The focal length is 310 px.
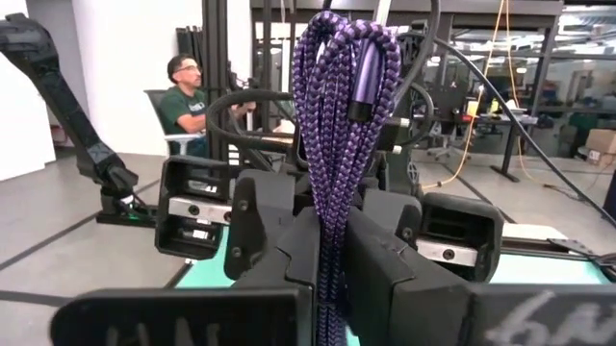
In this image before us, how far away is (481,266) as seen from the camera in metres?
0.17

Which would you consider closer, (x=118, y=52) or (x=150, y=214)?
(x=150, y=214)

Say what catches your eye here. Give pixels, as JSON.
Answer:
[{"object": "cable", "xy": [336, 114]}]

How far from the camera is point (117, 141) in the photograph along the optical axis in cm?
381.5

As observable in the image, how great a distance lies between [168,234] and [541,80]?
475.9 cm

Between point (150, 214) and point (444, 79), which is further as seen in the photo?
point (444, 79)

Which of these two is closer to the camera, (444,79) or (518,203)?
(518,203)

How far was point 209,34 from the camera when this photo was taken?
53.4 cm

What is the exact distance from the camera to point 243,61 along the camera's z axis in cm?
352.9

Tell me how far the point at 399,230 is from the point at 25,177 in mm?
4523

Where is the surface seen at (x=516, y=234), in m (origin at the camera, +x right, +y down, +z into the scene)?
(0.433, 0.132, 0.638)

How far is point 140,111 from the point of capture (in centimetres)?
366.1

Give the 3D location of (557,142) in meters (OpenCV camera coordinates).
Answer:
(3.246, -0.351, 3.991)

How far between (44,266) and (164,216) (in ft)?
7.64

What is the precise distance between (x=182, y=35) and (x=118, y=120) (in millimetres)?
1283

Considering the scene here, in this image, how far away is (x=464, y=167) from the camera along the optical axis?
3.73 metres

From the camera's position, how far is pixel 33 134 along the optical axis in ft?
11.76

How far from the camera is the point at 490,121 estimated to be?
3257 millimetres
